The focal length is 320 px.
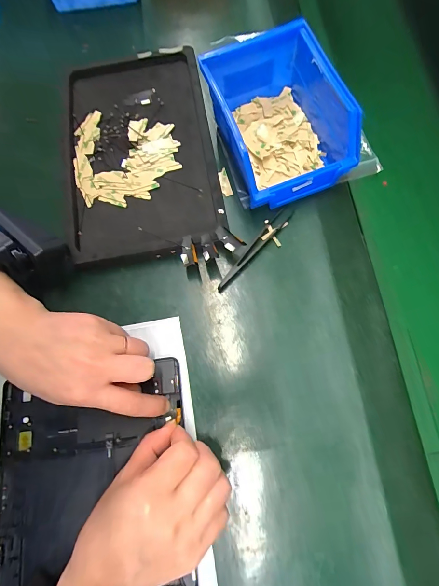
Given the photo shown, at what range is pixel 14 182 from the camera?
348 mm

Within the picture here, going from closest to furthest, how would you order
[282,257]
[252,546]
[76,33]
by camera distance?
1. [252,546]
2. [282,257]
3. [76,33]

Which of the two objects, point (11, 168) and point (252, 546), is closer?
point (252, 546)

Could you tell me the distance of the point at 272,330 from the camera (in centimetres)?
29.1

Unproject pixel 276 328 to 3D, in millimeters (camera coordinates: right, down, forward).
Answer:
(52, 33, 292)

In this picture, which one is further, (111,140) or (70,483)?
(111,140)

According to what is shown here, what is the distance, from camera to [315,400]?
267 mm

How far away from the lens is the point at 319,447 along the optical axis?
0.845 feet

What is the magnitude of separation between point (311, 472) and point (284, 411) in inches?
1.95

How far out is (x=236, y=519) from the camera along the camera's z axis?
0.252 m

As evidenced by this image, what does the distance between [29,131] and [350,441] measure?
45.5cm

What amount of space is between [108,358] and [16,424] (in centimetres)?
12.0

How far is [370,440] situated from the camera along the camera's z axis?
0.260 meters

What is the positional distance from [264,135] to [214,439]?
300 millimetres

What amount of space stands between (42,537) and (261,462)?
18.4 centimetres

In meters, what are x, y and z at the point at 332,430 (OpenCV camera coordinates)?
(0.092, 0.112, 0.260)

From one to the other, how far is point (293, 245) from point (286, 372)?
0.122 metres

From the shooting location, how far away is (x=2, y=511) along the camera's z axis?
0.258m

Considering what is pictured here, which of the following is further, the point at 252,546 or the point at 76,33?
the point at 76,33

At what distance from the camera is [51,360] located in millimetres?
224

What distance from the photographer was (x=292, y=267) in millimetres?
307

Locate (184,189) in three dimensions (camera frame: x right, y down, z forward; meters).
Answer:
(-0.037, -0.106, 0.329)

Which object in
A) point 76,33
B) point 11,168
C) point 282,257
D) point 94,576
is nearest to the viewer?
point 94,576
